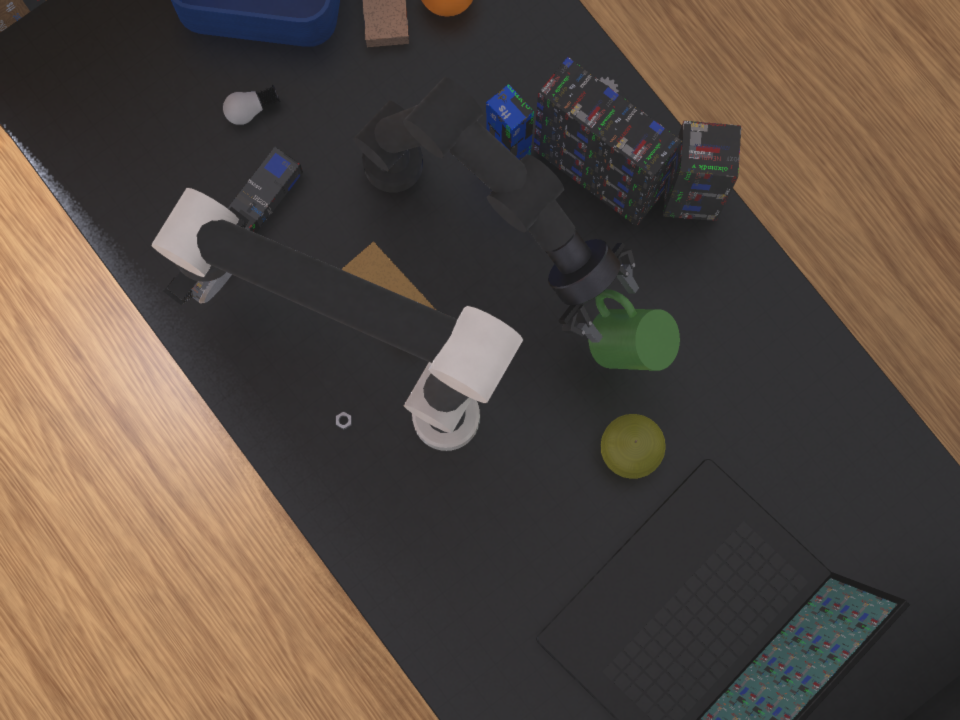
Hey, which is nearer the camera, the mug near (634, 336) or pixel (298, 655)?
The mug near (634, 336), by the look of it.
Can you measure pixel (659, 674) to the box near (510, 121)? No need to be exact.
Best guess: 2 ft.
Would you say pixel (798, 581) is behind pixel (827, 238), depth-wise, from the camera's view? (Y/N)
N
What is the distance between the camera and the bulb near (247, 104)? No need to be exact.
About 7 ft.
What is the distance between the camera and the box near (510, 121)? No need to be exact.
Approximately 7 ft.
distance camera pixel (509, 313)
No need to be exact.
The camera is 7 ft from pixel (509, 313).
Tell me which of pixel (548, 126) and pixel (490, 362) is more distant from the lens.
Pixel (548, 126) is deeper.
